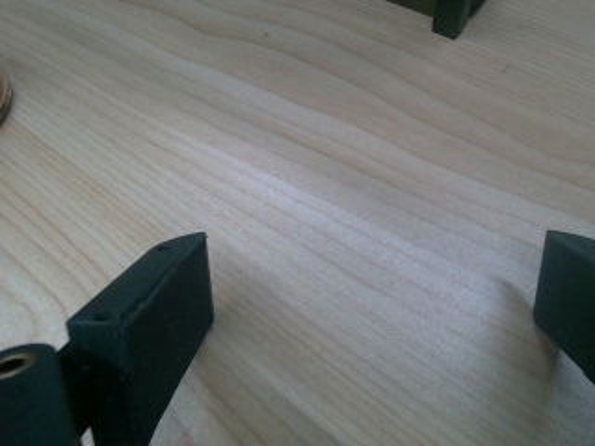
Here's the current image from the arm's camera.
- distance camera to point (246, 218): 4 in
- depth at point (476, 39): 5 in
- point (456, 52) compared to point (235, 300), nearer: point (235, 300)
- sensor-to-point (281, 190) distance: 4 in
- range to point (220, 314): 3 in
